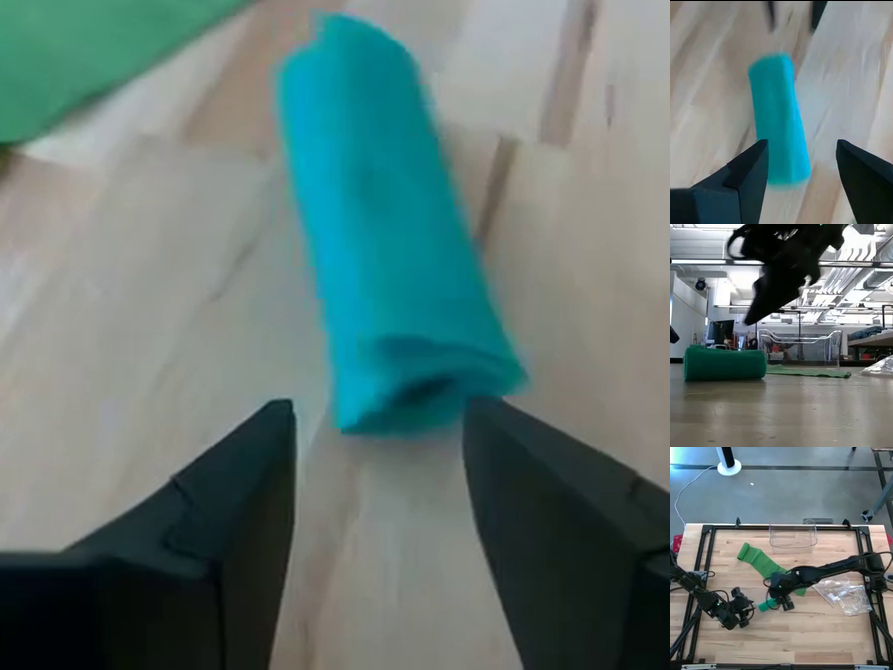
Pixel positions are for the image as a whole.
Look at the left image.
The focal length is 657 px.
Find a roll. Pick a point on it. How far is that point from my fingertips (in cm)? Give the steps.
Where the fingertips would meet: at (373, 426), depth ~ 11.0 cm
Roll: at (400, 376), depth ~ 13.7 cm
Forward = object depth - fingertip depth = 13.7 - 11.0 = 2.7 cm
Right of the fingertips ~ 0.8 cm
Down from the fingertips ~ -0.6 cm
Straight-line distance = sqrt(forward**2 + right**2 + down**2) = sqrt(2.7**2 + 0.8**2 + (-0.6)**2) = 2.9 cm
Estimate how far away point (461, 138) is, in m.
0.206
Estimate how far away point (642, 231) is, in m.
0.188
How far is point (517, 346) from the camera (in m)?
0.172
